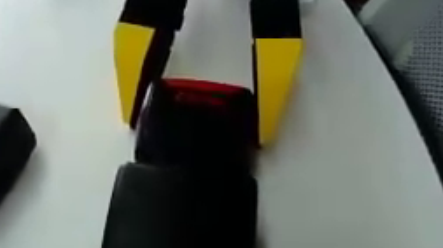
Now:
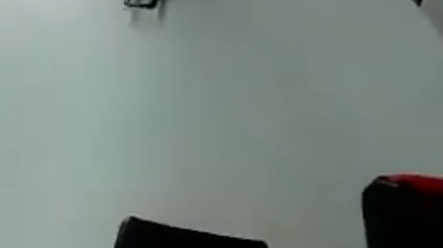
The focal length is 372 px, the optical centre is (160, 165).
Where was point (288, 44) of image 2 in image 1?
out of view
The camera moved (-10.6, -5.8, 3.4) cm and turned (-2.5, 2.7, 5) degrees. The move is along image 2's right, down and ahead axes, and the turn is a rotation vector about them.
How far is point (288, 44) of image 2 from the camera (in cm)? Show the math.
Same point in image 1: out of view, so can't triangulate
Estimated depth ≈ 21.3 cm
